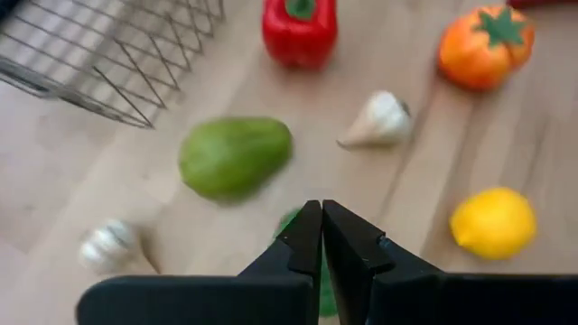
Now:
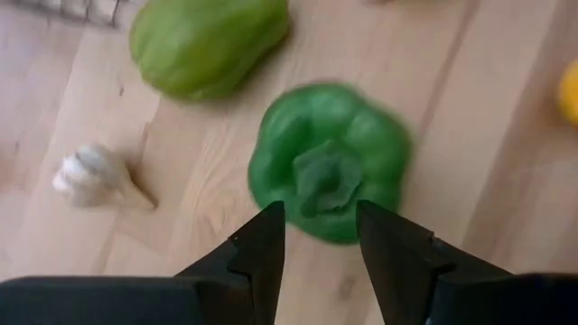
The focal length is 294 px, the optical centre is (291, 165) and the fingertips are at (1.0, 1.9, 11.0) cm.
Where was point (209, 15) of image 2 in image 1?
[244, 143]
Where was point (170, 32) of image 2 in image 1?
[215, 153]
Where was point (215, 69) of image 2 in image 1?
[241, 180]
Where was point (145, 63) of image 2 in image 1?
[193, 170]
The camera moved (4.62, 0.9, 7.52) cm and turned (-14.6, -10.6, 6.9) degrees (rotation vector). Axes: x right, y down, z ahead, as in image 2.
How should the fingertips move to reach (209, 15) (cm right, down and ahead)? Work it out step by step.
Same point in image 1: (244, 143)
Lens distortion: small
With the camera's turn undone = (244, 143) rotated by (14.6, 10.6, -6.9) degrees = (291, 68)
Disparity in x = 291 - 209 = 82 px
Pixels from centre = 291 - 291 = 0 px
Depth = (focal length * move right - pixels from centre * move ahead) / disparity = (294 * 4.62 - 0 * 7.52) / 82 = (1358.28 - 0) / 82 = 1358.28 / 82 = 16.6 cm
Right of the camera = (x - centre x) * depth / focal length = (209 - 291) * 16.6 / 294 = -4.6 cm
Down from the camera = (y - centre y) * depth / focal length = (15 - 165) * 16.6 / 294 = -8.5 cm
From the fingertips = (right, down, depth) - fingertips = (-4.6, -8.5, 16.6) - (1.0, 1.9, 11.0) = (-5.6, -10.4, 5.6) cm
Would the fingertips close on that exact spot? no
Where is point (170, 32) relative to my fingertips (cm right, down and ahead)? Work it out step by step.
Same point in image 1: (215, 153)
Lens distortion: small
With the camera's turn undone = (215, 153) rotated by (14.6, 10.6, -6.9) degrees = (264, 83)
Disparity in x = 264 - 170 = 94 px
Pixels from centre = 264 - 291 = -27 px
Depth = (focal length * move right - pixels from centre * move ahead) / disparity = (294 * 4.62 - (-27) * 7.52) / 94 = (1358.28 - (-203.04)) / 94 = 1561.32 / 94 = 16.6 cm
Right of the camera = (x - centre x) * depth / focal length = (170 - 291) * 16.6 / 294 = -6.8 cm
Down from the camera = (y - centre y) * depth / focal length = (32 - 165) * 16.6 / 294 = -7.5 cm
From the fingertips = (right, down, depth) - fingertips = (-6.8, -7.5, 16.6) - (1.0, 1.9, 11.0) = (-7.8, -9.4, 5.6) cm
Would the fingertips close on that exact spot? no
